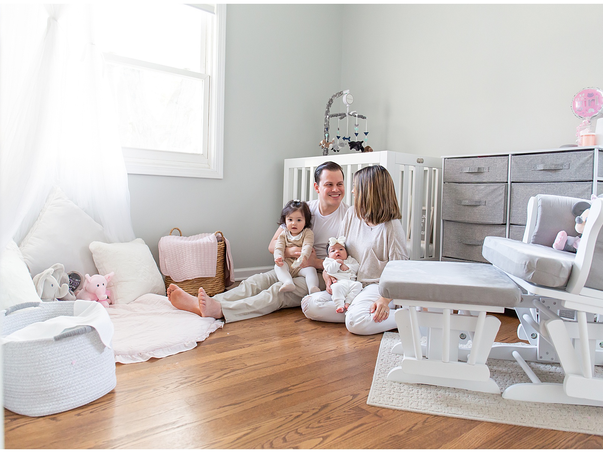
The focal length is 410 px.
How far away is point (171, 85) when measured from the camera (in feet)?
8.69

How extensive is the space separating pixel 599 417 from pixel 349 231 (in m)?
1.27

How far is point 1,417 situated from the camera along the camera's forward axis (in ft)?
1.41

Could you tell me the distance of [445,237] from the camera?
8.00 ft

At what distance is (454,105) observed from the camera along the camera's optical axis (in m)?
2.76

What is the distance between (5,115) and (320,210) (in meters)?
1.52

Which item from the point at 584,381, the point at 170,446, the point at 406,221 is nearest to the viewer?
the point at 170,446

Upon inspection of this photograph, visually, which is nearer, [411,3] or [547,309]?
[547,309]

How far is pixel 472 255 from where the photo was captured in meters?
2.30

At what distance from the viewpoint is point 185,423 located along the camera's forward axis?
1035 millimetres

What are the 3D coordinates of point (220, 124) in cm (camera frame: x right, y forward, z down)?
(-55, 275, -69)

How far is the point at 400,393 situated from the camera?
1214mm

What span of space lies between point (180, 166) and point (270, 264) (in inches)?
38.6

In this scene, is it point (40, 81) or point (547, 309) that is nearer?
point (547, 309)

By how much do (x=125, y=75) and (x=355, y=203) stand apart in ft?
5.27

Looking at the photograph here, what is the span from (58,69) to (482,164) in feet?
7.09

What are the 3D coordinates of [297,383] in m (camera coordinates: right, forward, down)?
(-0.01, 1.28, 0.49)

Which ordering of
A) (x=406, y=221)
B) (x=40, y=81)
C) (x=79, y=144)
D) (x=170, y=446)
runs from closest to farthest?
1. (x=170, y=446)
2. (x=40, y=81)
3. (x=79, y=144)
4. (x=406, y=221)

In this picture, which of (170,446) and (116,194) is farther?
(116,194)

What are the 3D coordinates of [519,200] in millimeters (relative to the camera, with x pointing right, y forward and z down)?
(1135, 2124, -137)

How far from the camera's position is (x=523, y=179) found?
2.11m

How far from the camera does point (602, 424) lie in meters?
1.06

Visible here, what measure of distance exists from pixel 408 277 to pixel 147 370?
3.00 feet
